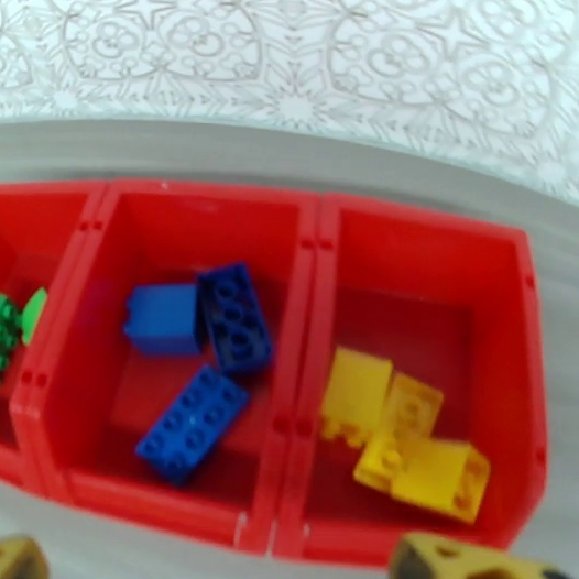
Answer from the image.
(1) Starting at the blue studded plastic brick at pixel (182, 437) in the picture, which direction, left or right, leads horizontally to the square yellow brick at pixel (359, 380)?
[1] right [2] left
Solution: [1] right
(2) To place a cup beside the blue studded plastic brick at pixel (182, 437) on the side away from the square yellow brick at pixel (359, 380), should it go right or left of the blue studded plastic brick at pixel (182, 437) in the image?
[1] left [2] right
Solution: [1] left
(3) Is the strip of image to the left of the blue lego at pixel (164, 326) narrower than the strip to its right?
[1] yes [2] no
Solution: [1] yes
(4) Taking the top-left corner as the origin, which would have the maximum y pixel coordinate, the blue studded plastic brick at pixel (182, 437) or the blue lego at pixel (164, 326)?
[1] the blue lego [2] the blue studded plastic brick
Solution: [2] the blue studded plastic brick
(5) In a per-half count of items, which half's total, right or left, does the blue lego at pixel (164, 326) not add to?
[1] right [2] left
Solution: [1] right
